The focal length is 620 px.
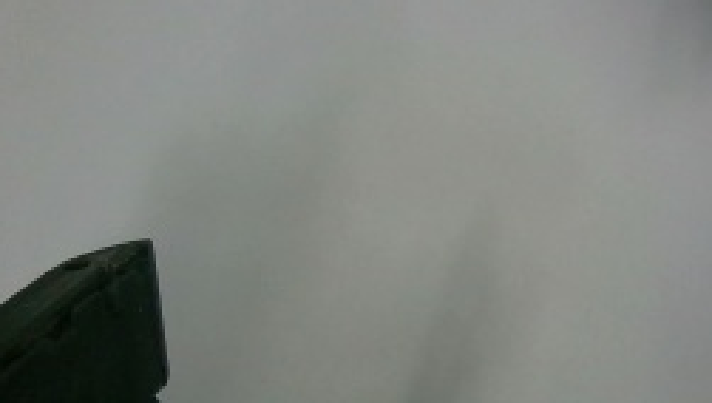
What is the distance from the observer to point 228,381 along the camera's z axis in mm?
204

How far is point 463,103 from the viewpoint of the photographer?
0.804ft

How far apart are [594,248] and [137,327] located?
0.18 meters

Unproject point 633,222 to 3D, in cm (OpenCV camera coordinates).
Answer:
(10.4, 0.8, 22.2)

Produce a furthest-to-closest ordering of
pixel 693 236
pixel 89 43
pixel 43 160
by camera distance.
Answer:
1. pixel 89 43
2. pixel 43 160
3. pixel 693 236

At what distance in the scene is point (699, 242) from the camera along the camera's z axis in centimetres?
21.8

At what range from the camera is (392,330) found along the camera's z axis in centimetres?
20.9

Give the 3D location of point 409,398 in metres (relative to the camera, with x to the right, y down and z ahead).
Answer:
(0.018, 0.065, 0.199)

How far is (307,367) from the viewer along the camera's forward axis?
0.673ft

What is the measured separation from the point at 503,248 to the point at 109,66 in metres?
0.17

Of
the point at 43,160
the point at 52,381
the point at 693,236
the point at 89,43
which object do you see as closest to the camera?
the point at 52,381

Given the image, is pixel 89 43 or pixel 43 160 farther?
pixel 89 43

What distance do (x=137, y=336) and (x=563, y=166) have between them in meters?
0.19

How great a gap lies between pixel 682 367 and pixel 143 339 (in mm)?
187

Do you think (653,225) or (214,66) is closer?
(653,225)

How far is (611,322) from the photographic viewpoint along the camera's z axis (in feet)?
0.68

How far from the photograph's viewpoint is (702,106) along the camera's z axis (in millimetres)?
241

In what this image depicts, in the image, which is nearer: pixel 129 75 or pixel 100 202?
pixel 100 202

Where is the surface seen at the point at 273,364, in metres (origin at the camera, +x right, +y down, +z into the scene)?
(-0.027, 0.055, 0.206)

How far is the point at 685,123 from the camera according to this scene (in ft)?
0.78

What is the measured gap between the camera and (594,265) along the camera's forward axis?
216 mm

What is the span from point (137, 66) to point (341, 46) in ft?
0.27

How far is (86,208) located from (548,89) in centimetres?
18.2
